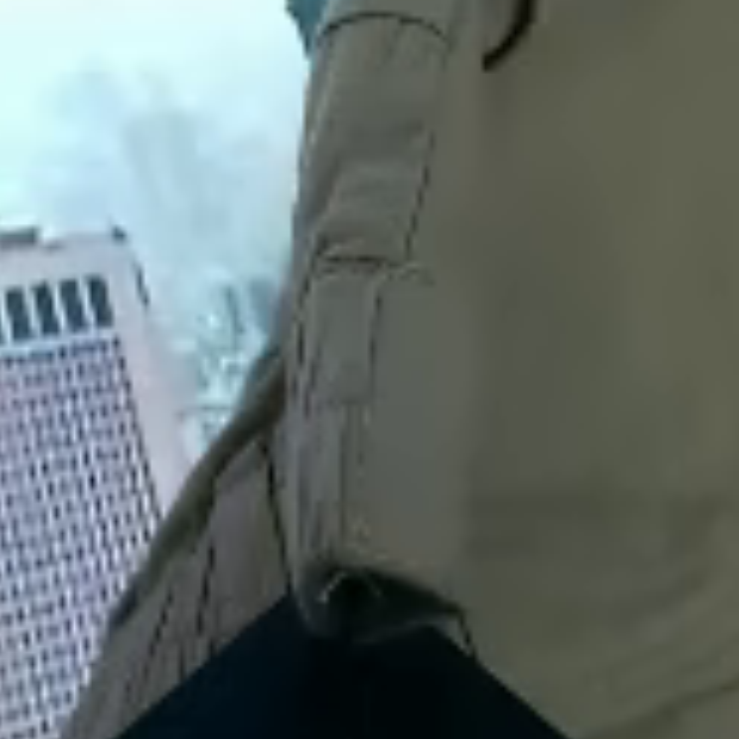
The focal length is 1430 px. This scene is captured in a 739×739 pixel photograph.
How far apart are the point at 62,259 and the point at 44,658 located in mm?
62

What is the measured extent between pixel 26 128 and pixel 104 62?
19mm

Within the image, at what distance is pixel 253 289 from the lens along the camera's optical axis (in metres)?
0.240

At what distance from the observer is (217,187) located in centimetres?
24.0

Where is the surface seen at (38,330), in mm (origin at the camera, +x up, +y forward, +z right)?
(6, 220, -51)

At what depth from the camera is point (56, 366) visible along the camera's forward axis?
22.0 centimetres

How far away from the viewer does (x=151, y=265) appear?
231 mm

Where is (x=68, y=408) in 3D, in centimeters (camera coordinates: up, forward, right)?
(-0.6, 22.0, -4.7)

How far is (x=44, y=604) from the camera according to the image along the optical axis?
21.2 centimetres

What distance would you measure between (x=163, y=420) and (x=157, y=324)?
16 mm

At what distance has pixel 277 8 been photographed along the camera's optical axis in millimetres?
252

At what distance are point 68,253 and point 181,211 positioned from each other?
0.070 ft

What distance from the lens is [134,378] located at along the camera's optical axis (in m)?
0.226

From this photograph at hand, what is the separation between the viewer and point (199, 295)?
0.235 m

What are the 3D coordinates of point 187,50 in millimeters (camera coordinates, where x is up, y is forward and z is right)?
(54, 241, -31)

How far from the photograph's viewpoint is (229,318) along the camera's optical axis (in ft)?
0.776
